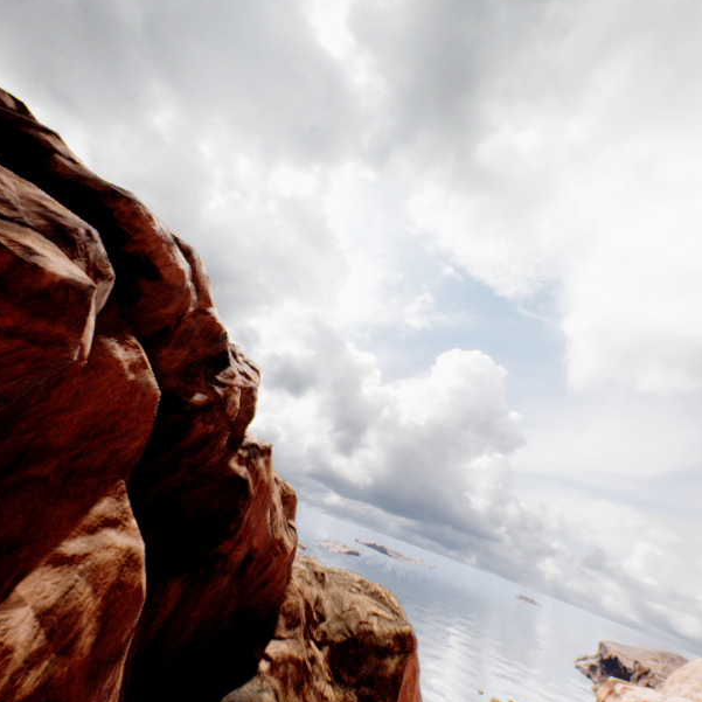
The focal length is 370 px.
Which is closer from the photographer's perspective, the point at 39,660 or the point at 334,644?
the point at 39,660

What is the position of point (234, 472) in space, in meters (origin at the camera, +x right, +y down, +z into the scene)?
(-3.48, 3.64, 11.04)

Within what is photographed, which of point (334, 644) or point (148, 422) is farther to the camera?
point (334, 644)

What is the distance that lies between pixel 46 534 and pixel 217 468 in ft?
19.1

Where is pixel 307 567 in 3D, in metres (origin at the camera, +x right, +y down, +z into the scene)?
(-2.28, 11.43, 19.46)

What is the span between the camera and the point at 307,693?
1216 centimetres

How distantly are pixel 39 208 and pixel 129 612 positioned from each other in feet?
19.4

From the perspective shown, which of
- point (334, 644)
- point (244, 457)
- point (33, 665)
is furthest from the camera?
point (334, 644)

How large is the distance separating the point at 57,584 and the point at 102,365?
9.74 ft

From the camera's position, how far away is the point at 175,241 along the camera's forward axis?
27.4 ft

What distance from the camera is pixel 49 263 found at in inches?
142

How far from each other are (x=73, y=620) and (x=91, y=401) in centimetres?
290

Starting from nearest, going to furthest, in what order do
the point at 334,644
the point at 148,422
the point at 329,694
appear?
the point at 148,422, the point at 329,694, the point at 334,644

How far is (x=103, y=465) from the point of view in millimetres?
6384

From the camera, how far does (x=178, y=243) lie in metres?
8.43

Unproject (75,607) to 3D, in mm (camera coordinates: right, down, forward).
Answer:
(-3609, 3372, 4805)

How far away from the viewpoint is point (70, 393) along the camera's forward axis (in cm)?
525

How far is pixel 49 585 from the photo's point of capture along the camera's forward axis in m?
4.67

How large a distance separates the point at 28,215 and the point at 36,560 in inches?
168

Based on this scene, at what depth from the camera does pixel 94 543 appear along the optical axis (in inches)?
218

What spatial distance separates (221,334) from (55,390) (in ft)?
20.0

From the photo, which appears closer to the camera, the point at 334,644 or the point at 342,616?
the point at 334,644

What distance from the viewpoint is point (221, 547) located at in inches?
430
